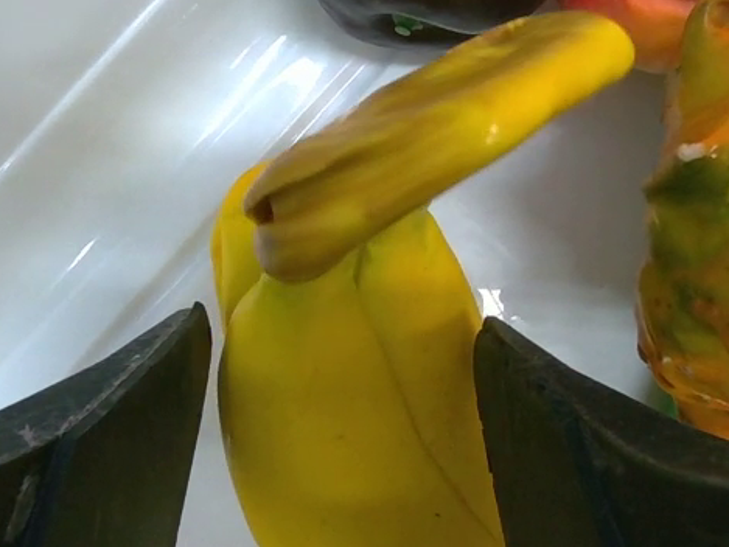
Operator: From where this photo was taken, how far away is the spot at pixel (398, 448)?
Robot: 131 mm
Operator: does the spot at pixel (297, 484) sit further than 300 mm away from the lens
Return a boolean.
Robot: false
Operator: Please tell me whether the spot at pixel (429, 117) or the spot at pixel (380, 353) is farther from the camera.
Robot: the spot at pixel (380, 353)
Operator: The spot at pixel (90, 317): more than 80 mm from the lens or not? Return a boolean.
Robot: true
